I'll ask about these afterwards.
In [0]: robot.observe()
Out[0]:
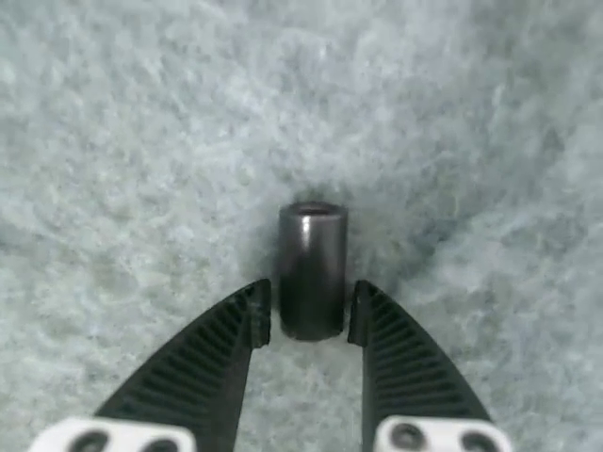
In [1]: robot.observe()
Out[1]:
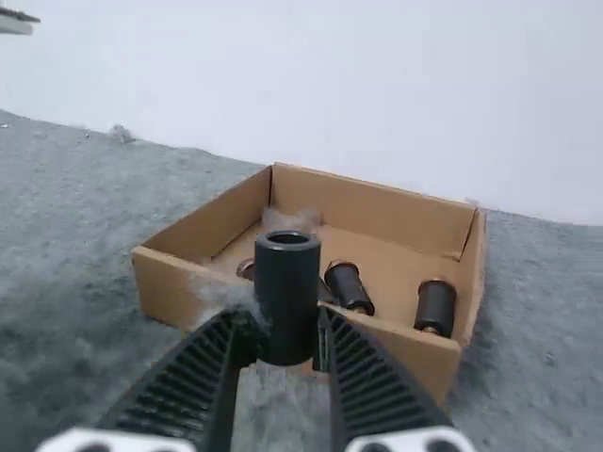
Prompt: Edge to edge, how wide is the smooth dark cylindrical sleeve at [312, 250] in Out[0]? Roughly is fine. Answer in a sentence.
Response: I'd put it at 2 cm.

